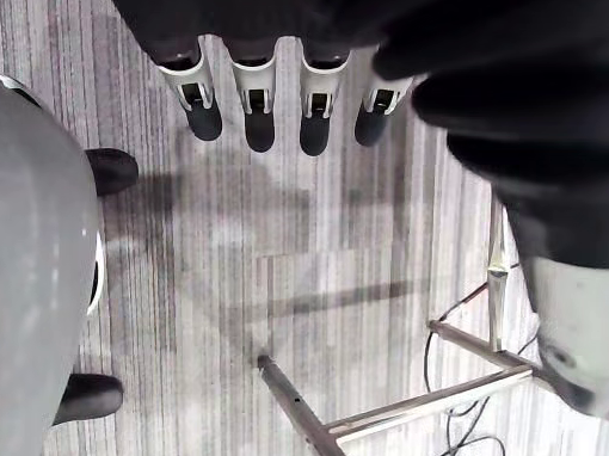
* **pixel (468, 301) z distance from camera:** 83.6 centimetres
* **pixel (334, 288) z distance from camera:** 69.6 centimetres
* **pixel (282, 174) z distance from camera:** 63.6 centimetres
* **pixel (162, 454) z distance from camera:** 60.0 centimetres
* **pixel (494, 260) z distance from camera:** 66.2 centimetres
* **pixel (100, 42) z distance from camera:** 51.3 centimetres
